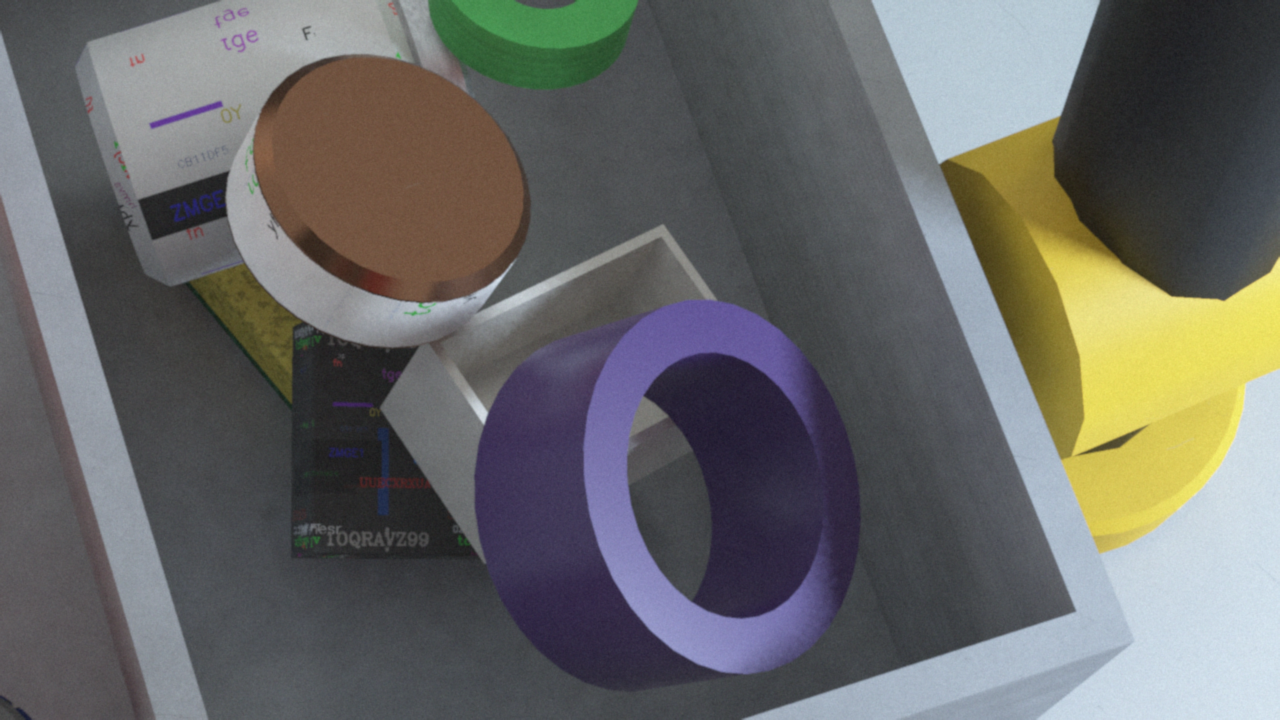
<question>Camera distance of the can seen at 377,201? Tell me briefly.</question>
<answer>Somewhere near 29.9 in.</answer>
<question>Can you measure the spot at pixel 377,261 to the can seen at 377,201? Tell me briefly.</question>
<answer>approx 0.8 in</answer>
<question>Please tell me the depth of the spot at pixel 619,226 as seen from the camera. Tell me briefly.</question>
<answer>It's roughly 37.1 in from the lens.</answer>
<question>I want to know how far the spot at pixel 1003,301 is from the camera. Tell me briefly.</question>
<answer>Looks like 32.0 in.</answer>
